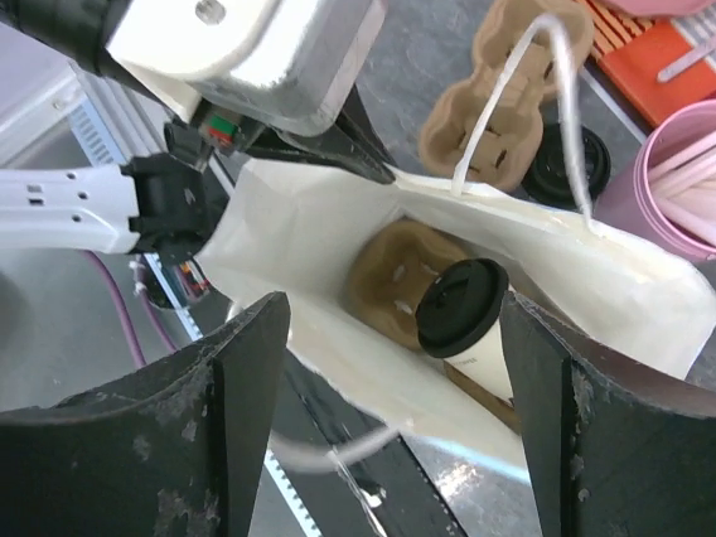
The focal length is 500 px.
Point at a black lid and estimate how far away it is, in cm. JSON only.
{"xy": [460, 306], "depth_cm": 37.0}
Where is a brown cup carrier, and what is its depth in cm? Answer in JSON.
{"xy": [502, 158], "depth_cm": 49.7}
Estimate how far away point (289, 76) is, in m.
0.096
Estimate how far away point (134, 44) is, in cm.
10.2
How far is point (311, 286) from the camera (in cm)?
40.6
